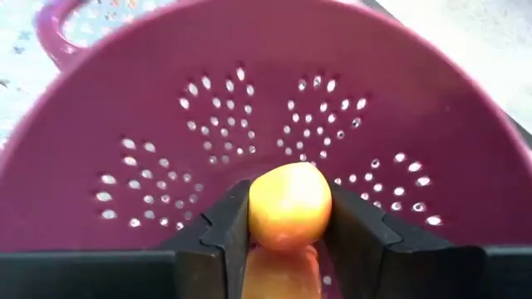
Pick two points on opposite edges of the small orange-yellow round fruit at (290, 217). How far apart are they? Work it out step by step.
True size ≈ 2.8 cm
Edges: (290, 164), (290, 249)
Size in the image = 249 − 164 = 85 px
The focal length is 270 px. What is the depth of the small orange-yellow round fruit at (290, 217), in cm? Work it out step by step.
Distance = focal length × true size / size in the image = 270 × 2.8 / 85 = 8.9 cm
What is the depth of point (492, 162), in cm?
8.7
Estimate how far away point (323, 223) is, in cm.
8.8
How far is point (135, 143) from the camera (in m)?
0.105
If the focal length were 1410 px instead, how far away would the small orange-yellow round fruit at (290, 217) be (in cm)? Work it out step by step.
Distance = focal length × true size / size in the image = 1410 × 2.8 / 85 = 46.4 cm
